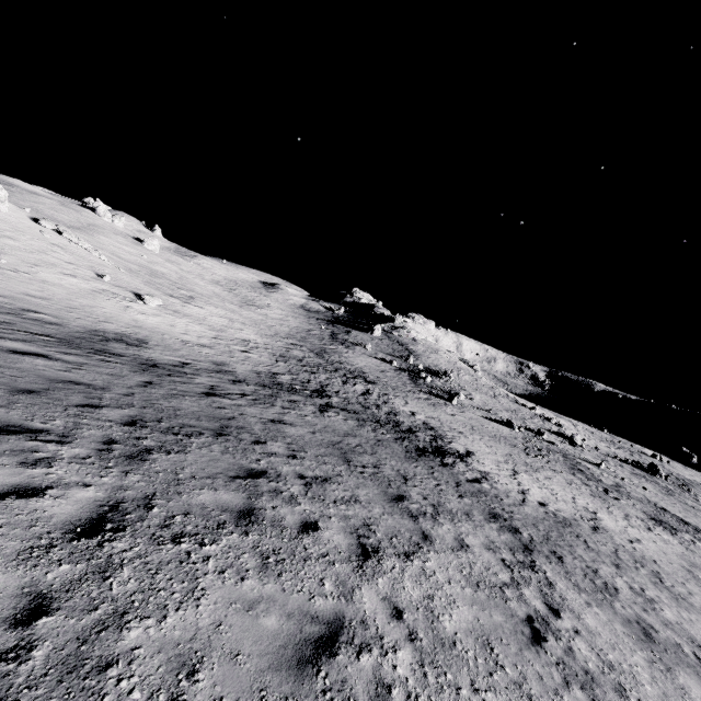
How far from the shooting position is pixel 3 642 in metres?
2.69

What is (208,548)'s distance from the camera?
471 cm

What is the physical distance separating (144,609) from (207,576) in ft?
2.71

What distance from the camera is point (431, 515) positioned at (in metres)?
9.27

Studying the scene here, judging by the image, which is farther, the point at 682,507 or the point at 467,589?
the point at 682,507

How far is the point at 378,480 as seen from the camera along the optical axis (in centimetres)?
1052

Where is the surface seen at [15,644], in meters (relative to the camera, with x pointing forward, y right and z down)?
(2.71, -2.59, 2.28)

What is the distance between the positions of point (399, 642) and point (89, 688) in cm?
329

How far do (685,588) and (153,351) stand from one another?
24598mm

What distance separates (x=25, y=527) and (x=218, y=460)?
3.90 meters

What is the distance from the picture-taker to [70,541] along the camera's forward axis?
393 centimetres

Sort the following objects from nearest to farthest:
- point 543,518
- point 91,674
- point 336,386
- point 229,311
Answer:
point 91,674, point 543,518, point 336,386, point 229,311

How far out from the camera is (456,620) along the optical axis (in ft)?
17.4

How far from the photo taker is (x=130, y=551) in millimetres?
4125

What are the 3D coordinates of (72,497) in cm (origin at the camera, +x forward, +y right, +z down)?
(467, -370, 196)

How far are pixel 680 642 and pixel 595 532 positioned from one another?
726 cm

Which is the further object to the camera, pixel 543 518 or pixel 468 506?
pixel 543 518

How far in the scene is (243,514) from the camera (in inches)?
232

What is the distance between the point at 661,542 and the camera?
17.2 meters

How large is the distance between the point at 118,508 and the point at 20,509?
1042 mm

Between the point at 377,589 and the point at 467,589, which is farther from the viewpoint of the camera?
the point at 467,589

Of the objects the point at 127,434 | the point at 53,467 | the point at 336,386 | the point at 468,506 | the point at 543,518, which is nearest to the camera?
the point at 53,467

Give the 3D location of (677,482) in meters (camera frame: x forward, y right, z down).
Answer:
(48.78, 45.50, 18.37)
